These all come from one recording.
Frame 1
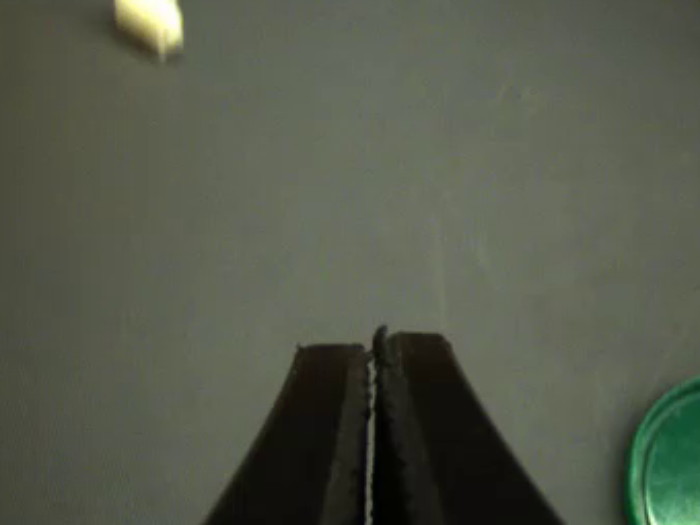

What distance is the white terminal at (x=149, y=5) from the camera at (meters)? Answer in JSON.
{"result_m": 0.445}
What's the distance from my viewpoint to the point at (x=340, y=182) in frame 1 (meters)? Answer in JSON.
{"result_m": 0.419}
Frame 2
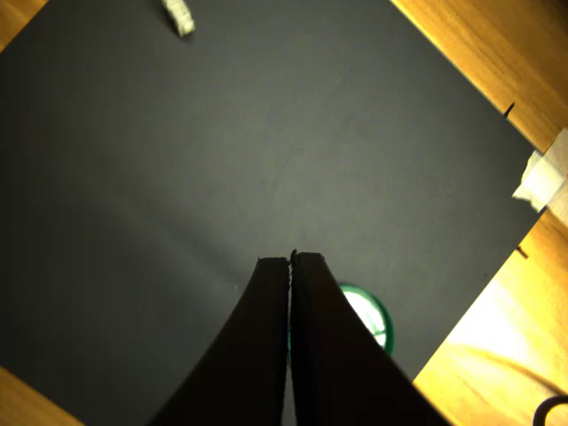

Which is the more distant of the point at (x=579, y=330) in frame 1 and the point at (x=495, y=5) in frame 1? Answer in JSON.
{"result": "point at (x=495, y=5) in frame 1"}
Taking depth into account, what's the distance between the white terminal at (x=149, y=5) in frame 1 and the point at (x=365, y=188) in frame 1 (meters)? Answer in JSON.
{"result_m": 0.105}
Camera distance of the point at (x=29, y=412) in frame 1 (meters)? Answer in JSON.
{"result_m": 0.358}
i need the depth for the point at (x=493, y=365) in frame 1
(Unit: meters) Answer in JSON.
{"result_m": 0.377}
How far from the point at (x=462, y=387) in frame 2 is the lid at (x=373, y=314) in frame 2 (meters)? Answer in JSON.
{"result_m": 0.084}
